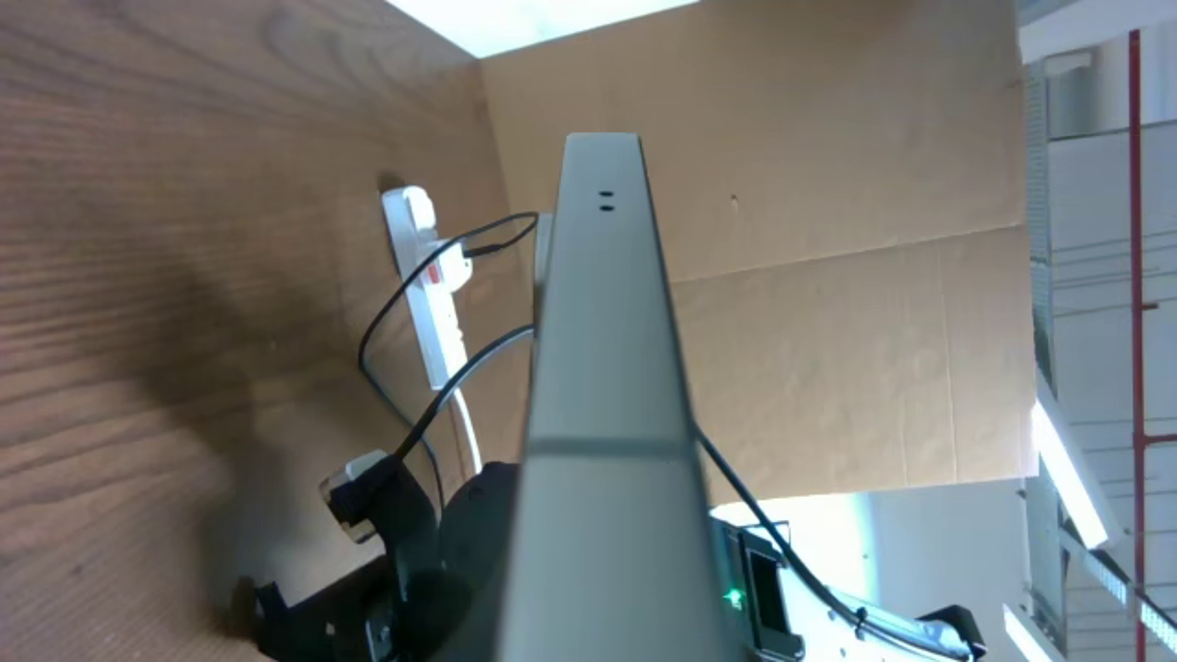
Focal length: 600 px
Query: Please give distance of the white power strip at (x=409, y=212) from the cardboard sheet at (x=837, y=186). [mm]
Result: 634 millimetres
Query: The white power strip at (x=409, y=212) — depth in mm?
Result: 575 millimetres
